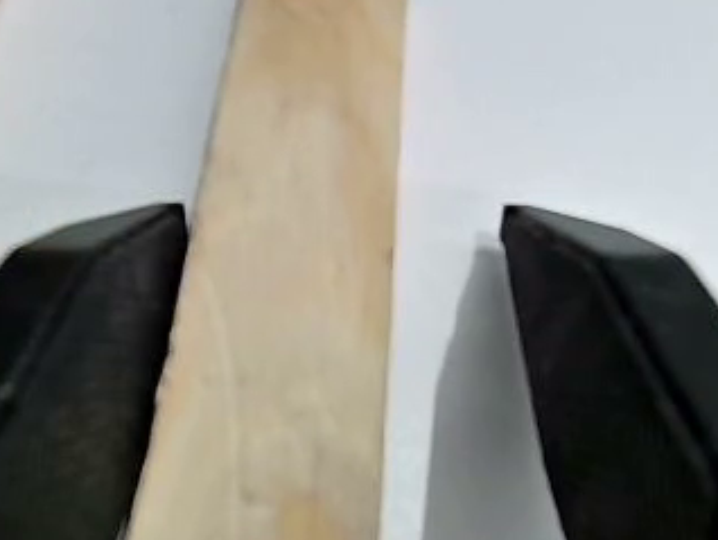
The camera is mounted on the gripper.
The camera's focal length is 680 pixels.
[request] Pick the nearer of the surface at (211, 152) and the surface at (32, 260).
[reply] the surface at (32, 260)
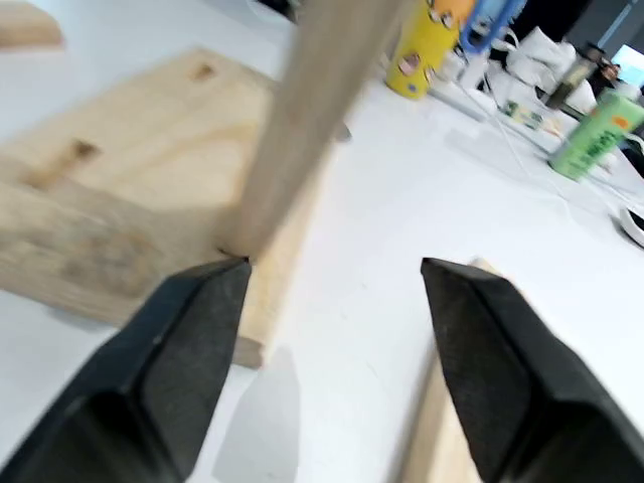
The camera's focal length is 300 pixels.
[request] Pick the nearer of the surface at (476, 456) and the surface at (358, 432).
[reply] the surface at (476, 456)
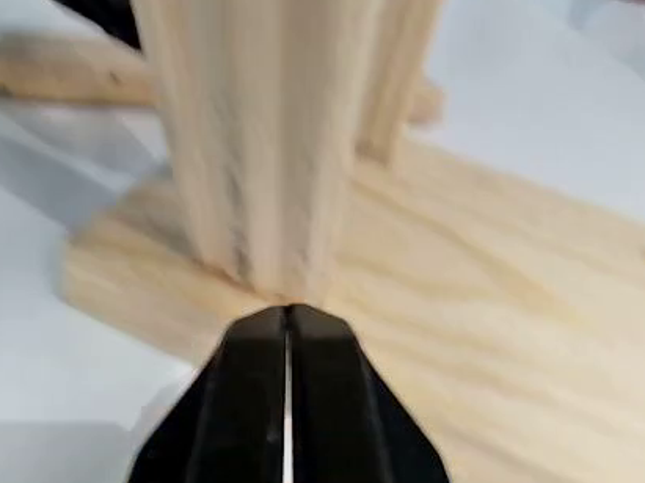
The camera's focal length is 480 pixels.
[request] Pick the nearer of the surface at (223, 348) and the surface at (160, 341).
[reply] the surface at (223, 348)
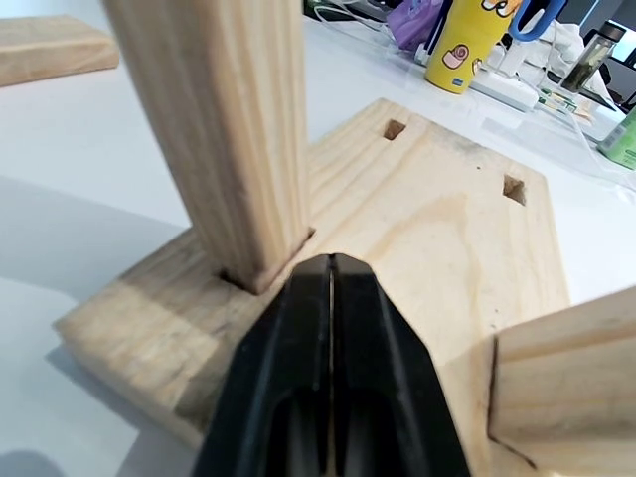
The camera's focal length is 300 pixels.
[request] Pick the nearer of the surface at (380, 200) and the surface at (89, 302).
[reply] the surface at (89, 302)
